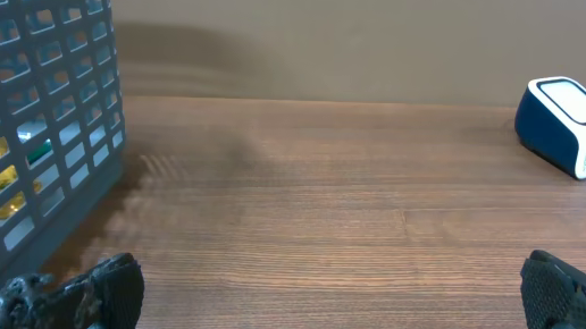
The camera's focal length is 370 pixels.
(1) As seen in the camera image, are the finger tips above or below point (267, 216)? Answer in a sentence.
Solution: The finger tips appear below point (267, 216) in the camera image.
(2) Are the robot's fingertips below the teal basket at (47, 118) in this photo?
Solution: Yes.
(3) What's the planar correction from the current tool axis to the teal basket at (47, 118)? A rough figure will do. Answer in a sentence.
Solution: The gripper should go 209 mm to the left and 29 mm down.
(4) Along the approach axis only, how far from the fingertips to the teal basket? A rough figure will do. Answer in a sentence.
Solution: The teal basket is 175 mm ahead.
